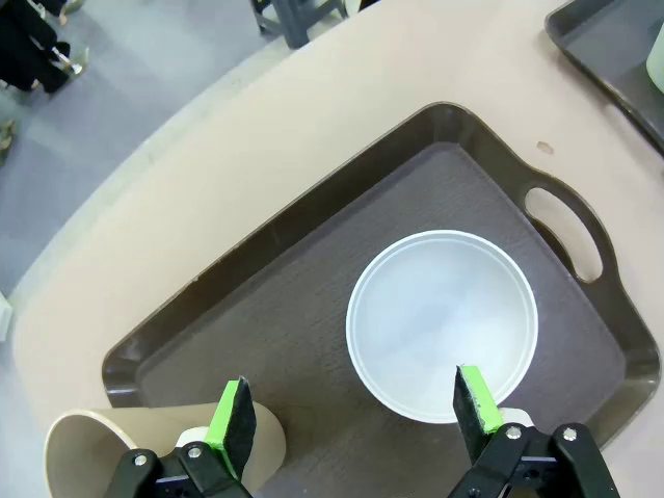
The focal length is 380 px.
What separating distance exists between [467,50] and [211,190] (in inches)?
11.01

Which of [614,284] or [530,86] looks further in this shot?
[530,86]

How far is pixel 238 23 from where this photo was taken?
1628 mm

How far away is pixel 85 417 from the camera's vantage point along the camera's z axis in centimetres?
13.0

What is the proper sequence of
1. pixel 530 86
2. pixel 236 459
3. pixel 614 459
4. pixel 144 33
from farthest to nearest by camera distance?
pixel 144 33 → pixel 530 86 → pixel 614 459 → pixel 236 459

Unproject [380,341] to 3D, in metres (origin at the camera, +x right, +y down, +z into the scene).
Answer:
(0.032, 0.060, 0.241)

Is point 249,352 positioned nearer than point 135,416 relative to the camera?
No

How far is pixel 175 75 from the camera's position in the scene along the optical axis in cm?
161.9

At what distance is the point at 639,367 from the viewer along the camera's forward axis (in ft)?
0.68

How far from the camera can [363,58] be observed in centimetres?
33.7

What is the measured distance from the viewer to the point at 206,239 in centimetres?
31.9

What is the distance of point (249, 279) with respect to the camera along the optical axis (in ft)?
0.98

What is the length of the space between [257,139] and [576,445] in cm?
33.0

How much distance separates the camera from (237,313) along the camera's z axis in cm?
29.2

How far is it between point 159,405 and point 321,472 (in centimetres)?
15.2

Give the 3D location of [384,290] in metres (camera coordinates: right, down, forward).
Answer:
(0.033, 0.026, 0.235)

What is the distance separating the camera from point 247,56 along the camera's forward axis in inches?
60.81

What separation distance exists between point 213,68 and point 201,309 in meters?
1.63

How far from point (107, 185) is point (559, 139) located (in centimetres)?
179.2

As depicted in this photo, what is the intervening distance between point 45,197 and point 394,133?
2.16 meters

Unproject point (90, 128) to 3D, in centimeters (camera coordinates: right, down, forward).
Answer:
(-129.6, -65.5, 167.3)

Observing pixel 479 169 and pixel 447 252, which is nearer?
pixel 447 252

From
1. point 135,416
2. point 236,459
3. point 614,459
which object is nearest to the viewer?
point 236,459
